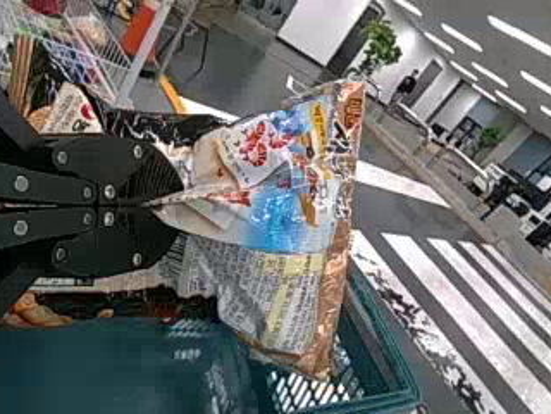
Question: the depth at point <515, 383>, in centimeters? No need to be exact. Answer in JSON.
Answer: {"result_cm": 239}

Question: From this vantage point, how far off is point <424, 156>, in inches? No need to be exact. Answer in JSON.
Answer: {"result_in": 284}

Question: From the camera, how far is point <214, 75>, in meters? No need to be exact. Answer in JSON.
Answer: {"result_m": 4.60}

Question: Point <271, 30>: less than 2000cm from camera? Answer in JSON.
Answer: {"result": true}

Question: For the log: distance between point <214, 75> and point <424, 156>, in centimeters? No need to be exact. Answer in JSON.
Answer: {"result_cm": 456}

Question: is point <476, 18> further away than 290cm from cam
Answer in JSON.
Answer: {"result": true}

